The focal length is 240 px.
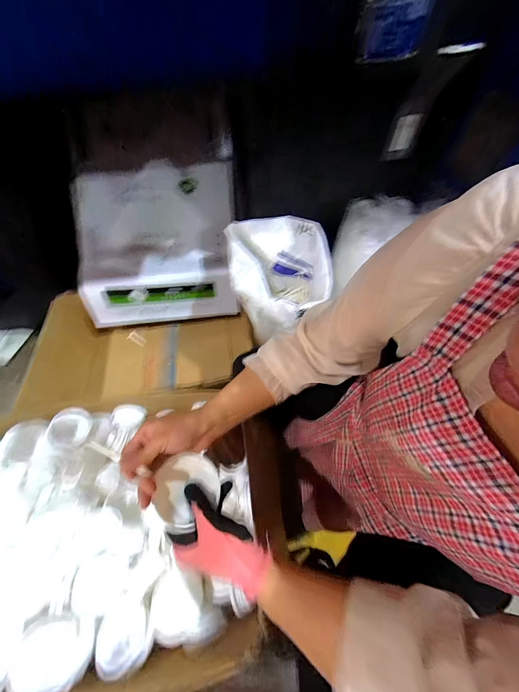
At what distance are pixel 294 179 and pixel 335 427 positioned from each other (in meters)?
0.714

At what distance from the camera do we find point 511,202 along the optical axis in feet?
0.547

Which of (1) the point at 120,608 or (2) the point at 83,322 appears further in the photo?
(2) the point at 83,322

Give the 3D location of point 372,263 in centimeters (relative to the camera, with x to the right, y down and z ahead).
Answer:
(12.7, -9.3, 26.6)

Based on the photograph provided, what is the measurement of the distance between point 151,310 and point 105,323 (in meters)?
0.185

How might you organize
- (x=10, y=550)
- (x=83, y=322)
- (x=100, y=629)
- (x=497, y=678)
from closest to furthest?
1. (x=497, y=678)
2. (x=100, y=629)
3. (x=10, y=550)
4. (x=83, y=322)

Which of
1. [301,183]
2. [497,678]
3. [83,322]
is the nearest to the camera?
[497,678]

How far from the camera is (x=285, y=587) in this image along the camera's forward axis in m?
0.259

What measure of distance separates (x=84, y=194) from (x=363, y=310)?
40.72 inches

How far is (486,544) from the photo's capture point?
0.205 metres

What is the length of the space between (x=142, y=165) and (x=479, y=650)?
126.7 cm

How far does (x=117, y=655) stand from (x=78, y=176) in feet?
4.061

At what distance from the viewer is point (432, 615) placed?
0.236 metres

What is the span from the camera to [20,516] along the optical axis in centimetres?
53.4

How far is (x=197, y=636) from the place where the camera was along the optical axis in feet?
1.349

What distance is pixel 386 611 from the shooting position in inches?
9.58

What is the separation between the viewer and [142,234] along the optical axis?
3.049 feet

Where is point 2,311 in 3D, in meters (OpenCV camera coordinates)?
(-1.058, -0.141, 0.978)

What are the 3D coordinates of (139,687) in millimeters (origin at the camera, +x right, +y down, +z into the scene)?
(-180, 513, 357)

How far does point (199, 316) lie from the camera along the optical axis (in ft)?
3.362

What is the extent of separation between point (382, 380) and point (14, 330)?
1.458 metres

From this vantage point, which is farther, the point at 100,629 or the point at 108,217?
the point at 108,217

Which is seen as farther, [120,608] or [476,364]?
[120,608]
